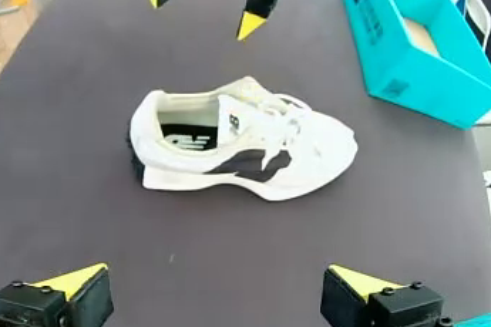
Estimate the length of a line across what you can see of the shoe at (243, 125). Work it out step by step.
Physical size ≈ 12.5 cm
Edge pixels: (238, 185), (248, 78)
Apparent size = sqrt((248 - 238)^2 + (185 - 78)^2) = 107 px
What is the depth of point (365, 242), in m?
0.370
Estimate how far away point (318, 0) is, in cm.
59.8
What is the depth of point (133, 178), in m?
0.362
